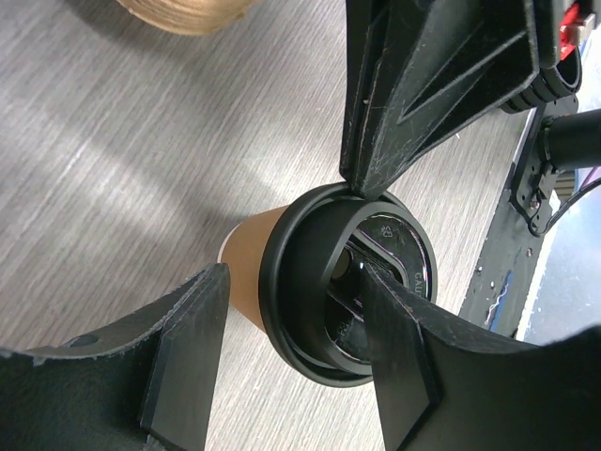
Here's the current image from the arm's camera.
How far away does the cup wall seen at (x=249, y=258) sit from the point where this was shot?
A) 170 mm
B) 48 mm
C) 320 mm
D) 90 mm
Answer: A
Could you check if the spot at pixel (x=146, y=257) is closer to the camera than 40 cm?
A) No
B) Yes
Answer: B
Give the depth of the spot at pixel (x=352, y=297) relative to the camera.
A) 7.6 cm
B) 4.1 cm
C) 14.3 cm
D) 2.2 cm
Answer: C
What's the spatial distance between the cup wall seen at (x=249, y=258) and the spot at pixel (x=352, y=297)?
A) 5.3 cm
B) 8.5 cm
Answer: A
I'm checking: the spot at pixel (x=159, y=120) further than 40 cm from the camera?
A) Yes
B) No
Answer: B
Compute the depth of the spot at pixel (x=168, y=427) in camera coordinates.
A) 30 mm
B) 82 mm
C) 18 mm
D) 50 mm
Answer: B
